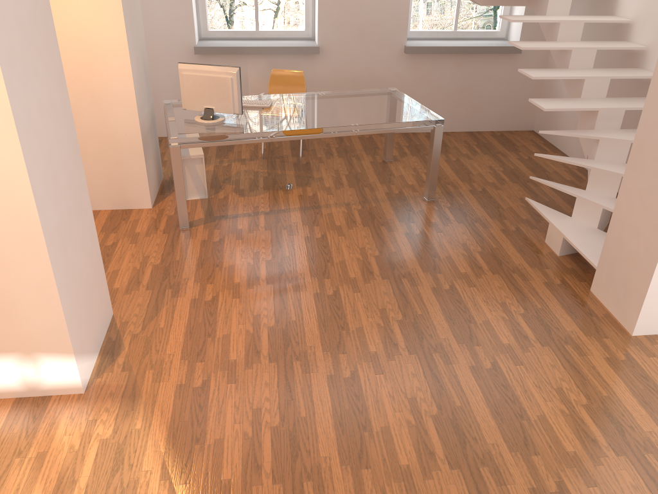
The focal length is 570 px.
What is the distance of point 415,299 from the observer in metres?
3.76

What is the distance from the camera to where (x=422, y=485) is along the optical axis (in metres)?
2.50

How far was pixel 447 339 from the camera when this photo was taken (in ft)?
11.1

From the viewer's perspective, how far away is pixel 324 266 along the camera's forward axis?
4099 mm

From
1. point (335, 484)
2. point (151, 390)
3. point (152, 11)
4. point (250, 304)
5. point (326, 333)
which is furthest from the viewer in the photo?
point (152, 11)

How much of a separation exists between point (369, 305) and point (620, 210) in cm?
167

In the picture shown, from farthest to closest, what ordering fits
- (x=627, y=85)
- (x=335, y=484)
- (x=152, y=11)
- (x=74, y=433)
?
1. (x=152, y=11)
2. (x=627, y=85)
3. (x=74, y=433)
4. (x=335, y=484)

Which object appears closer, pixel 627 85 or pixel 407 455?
pixel 407 455

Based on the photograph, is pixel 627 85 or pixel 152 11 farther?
pixel 152 11

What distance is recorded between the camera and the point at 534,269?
4112 millimetres

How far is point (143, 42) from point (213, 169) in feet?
4.46

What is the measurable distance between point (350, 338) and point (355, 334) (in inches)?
1.9

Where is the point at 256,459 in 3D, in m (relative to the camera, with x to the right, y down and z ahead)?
(-0.33, 0.97, 2.61)

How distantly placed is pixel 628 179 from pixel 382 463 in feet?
7.40

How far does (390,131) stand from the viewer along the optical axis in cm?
469

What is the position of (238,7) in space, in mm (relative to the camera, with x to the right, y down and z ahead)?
(-1249, -3311, 7883)

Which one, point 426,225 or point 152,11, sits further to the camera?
point 152,11

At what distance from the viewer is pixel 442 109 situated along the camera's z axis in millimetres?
6736

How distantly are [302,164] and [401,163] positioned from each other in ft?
3.39

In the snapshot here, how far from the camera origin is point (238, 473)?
8.33ft

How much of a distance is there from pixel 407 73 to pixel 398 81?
13cm

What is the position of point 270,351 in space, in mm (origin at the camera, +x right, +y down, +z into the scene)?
(-337, 599, 3269)

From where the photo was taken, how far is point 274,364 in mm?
3173
